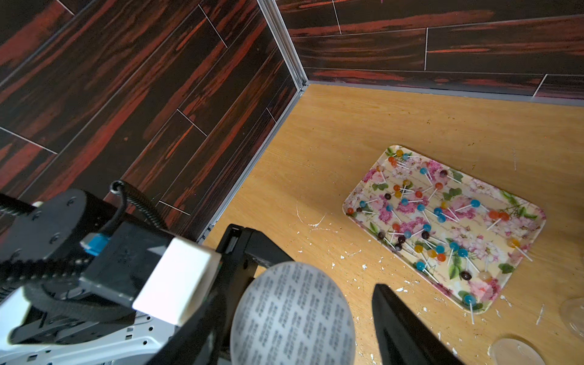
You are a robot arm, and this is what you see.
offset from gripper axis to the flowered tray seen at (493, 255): Right by 34 centimetres, down by 18 centimetres.
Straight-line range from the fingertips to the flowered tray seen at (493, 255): 44 centimetres.
